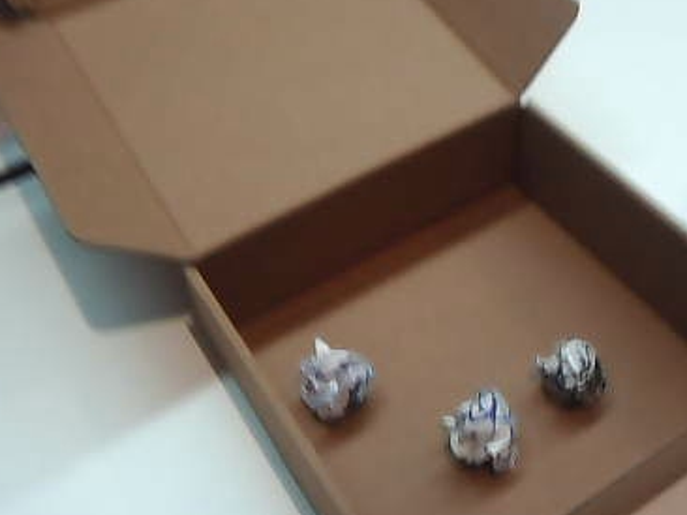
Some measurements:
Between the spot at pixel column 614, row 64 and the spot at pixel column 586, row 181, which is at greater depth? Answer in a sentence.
That would be the spot at pixel column 614, row 64.
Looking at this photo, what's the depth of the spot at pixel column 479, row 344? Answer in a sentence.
The depth is 429 millimetres.
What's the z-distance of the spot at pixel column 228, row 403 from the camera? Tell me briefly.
Approximately 419 millimetres.
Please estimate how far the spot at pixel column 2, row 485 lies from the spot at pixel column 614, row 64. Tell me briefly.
About 436 millimetres.
